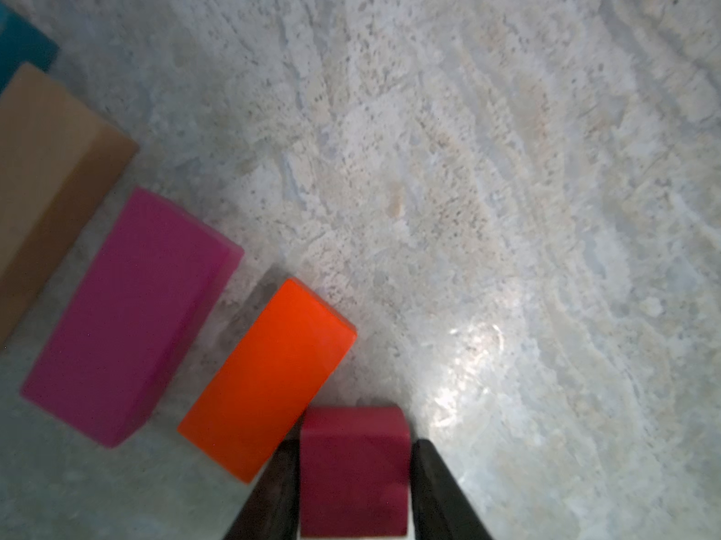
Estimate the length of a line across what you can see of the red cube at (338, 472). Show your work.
Actual size ≈ 2.9 cm
Opposite edges: (299, 472), (410, 472)
Size in pixels = 410 - 299 = 111 px
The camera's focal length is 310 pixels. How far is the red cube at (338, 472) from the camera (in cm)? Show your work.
Depth = focal length * actual size / size in pixels = 310 * 2.9 / 111 = 8.1 cm
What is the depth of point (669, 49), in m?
0.095
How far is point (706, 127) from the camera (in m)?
0.097
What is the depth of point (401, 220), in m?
0.094
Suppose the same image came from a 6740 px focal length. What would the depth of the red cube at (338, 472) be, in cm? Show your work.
Depth = focal length * actual size / size in pixels = 6740 * 2.9 / 111 = 176.1 cm
